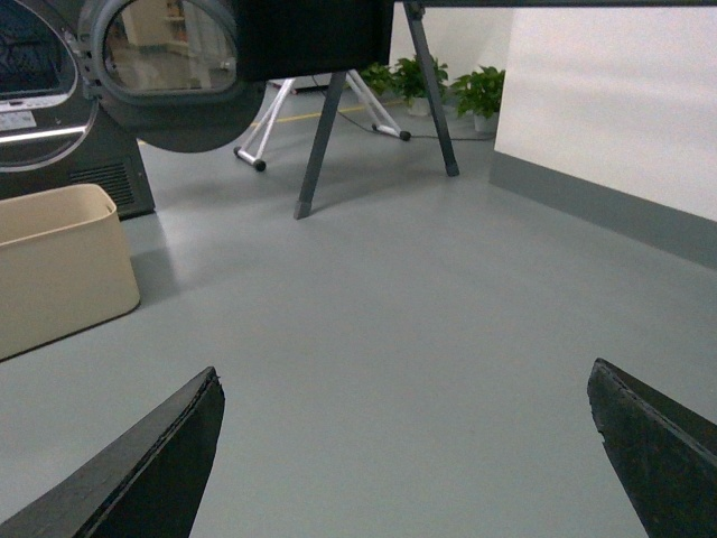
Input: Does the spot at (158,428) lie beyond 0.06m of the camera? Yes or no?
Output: Yes
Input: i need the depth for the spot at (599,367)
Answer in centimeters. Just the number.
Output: 9.6
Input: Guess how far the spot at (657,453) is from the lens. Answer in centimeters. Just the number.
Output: 7.9
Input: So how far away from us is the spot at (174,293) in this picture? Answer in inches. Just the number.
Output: 41.2
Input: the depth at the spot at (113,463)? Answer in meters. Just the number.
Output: 0.070
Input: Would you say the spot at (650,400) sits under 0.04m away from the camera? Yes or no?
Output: No
